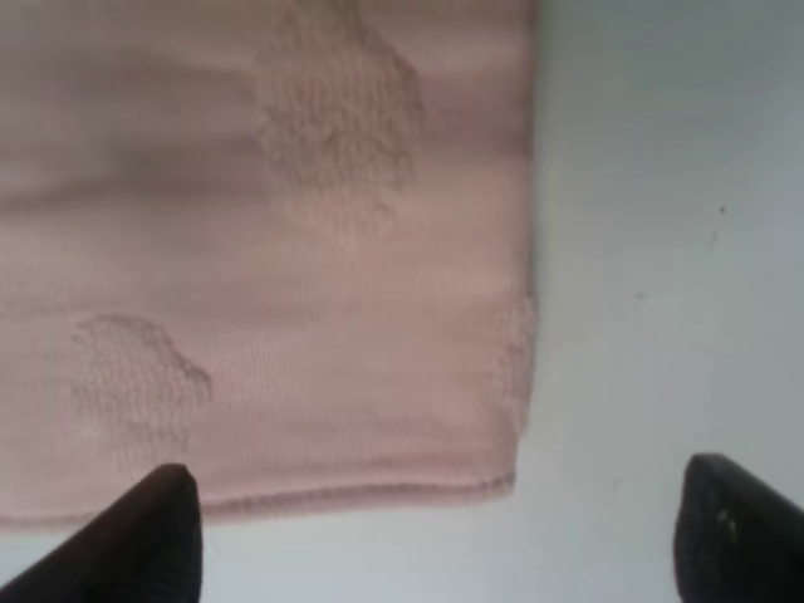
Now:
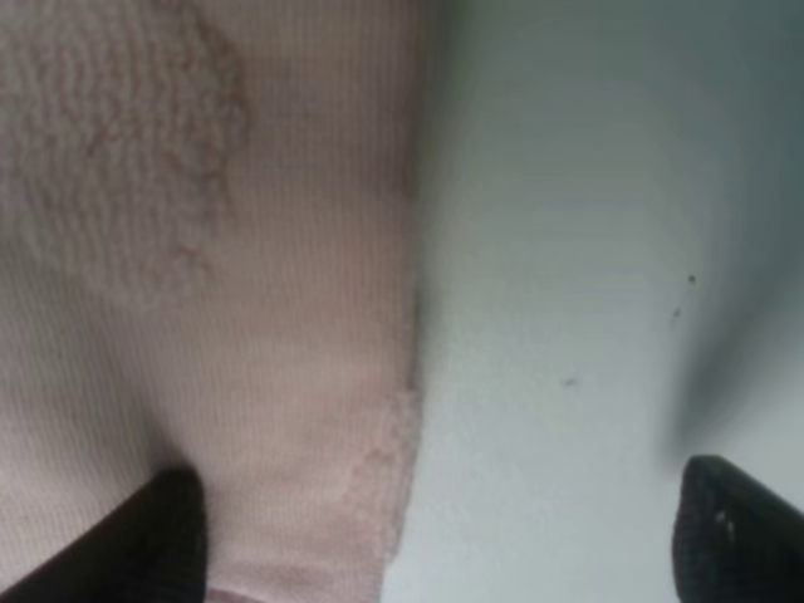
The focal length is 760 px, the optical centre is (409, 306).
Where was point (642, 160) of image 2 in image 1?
[681, 125]
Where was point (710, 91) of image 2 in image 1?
[724, 74]
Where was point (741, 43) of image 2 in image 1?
[743, 40]
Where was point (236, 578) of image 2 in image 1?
[403, 459]
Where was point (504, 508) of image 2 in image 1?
[597, 396]
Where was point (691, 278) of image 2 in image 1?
[723, 208]
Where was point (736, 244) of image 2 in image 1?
[753, 181]
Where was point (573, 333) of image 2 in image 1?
[641, 255]
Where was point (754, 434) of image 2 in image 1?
[781, 326]
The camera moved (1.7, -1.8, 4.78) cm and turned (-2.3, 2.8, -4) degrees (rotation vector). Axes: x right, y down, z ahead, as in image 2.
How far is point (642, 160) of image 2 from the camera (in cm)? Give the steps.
Same point in image 1: (681, 125)
Lens distortion: small
Without the rotation = (681, 125) rotated by (2.3, -2.8, 4) degrees = (655, 114)
Disparity in y = 114 − 160 = -46 px
Pixels from centre = 114 − 306 = -192 px
Depth = (focal length × move down − pixels from centre × move ahead) ÷ disparity = (760 × (-1.8) − (-192) × 4.78) ÷ (-46) = (-1368 − (-917.76)) ÷ (-46) = -450.24 ÷ (-46) = 9.8 cm
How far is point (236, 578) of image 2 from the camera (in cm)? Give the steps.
Same point in image 1: (403, 459)
Lens distortion: small
Without the rotation = (403, 459) rotated by (2.3, -2.8, 4) degrees = (356, 426)
Disparity in y = 426 − 578 = -152 px
Pixels from centre = 426 − 306 = 120 px
Depth = (focal length × move down − pixels from centre × move ahead) ÷ disparity = (760 × (-1.8) − 120 × 4.78) ÷ (-152) = (-1368 − 573.6) ÷ (-152) = -1941.6 ÷ (-152) = 12.8 cm
